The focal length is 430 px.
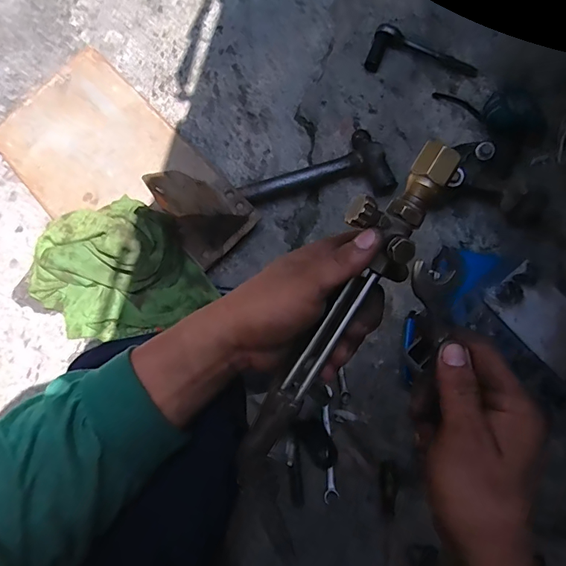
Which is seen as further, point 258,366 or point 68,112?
point 68,112

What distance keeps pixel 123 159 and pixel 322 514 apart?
68.3cm

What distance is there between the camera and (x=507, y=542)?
0.21 meters

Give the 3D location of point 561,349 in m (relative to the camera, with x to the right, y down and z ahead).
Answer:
(0.398, 0.095, 0.610)

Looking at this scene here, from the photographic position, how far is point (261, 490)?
2.018 feet

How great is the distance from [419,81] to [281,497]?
30.27 inches

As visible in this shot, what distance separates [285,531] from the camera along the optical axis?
60.0cm

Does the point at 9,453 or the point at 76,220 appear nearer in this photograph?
the point at 9,453

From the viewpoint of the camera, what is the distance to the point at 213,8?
0.94m

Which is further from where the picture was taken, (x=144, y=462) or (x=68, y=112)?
(x=68, y=112)

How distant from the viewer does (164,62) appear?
88.9 centimetres

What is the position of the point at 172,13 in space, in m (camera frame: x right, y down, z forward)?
(-0.243, -0.593, 0.936)

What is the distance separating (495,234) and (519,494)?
1.904 ft

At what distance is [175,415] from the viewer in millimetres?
287

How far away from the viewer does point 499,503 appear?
214 millimetres

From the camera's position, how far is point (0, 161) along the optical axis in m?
0.81

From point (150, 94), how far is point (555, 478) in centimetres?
93.7

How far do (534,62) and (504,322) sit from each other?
0.53m

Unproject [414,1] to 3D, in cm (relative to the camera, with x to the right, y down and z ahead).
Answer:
(27.0, -57.9, 87.5)

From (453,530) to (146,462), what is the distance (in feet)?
0.63

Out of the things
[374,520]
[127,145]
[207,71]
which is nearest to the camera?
[374,520]

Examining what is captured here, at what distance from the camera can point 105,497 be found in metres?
0.28

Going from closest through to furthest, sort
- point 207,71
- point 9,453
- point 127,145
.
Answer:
point 9,453 → point 127,145 → point 207,71
